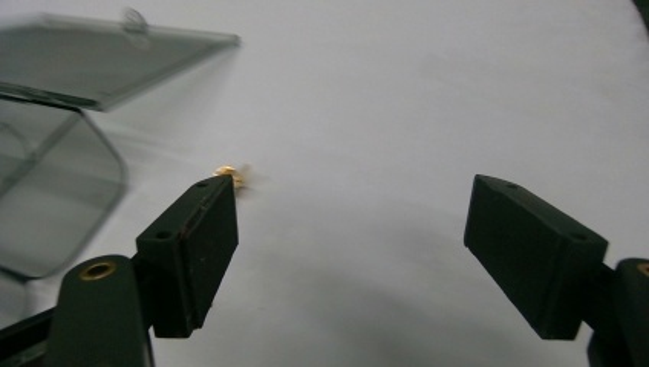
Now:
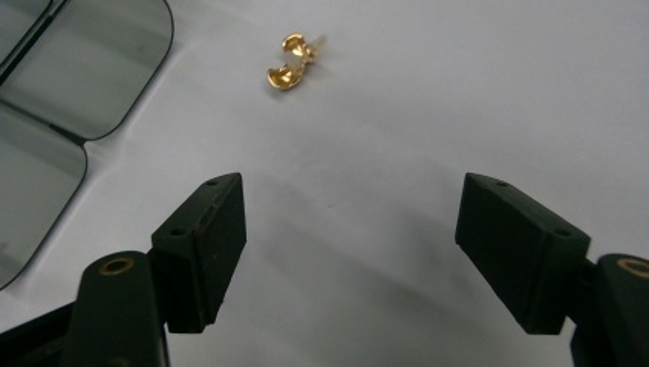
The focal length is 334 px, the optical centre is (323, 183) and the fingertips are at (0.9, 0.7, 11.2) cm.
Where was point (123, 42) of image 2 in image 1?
[80, 190]
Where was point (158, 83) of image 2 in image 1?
[110, 222]
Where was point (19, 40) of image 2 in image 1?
out of view
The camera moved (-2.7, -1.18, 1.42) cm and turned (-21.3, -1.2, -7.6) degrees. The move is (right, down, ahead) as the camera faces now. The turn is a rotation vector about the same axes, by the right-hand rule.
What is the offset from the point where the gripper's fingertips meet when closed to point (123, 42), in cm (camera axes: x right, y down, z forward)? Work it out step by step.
In image 1: (80, 190)
Lens distortion: small
Corrected for the turn = (80, 190) rotated by (21.3, 1.2, 7.6) degrees = (81, 27)
Disparity in x = 81 - 123 = -42 px
Pixels from centre = 81 - 323 = -242 px
Depth = (focal length × move right - pixels from centre × move ahead) / disparity = (334 × (-2.7) - (-242) × 1.42) / (-42) = (-901.8 - (-343.64)) / (-42) = -558.16 / (-42) = 13.3 cm
Right of the camera ≈ -8.1 cm
Down from the camera ≈ -5.7 cm
Offset = (right, down, depth) - fingertips = (-8.1, -5.7, 13.3) - (0.9, 0.7, 11.2) = (-9.0, -6.4, 2.1) cm
Between the fingers? no
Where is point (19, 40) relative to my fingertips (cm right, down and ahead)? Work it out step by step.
In image 1: out of view, so can't triangulate
Depth ≈ 13.8 cm
Right of the camera = (x - centre x) × depth / focal length = (19 - 323) × 13.8 / 334 = -12.6 cm
Down from the camera = (y - centre y) × depth / focal length = (40 - 183) × 13.8 / 334 = -5.9 cm
Offset = (right, down, depth) - fingertips = (-12.6, -5.9, 13.8) - (0.9, 0.7, 11.2) = (-13.5, -6.6, 2.6) cm
Between the fingers? no
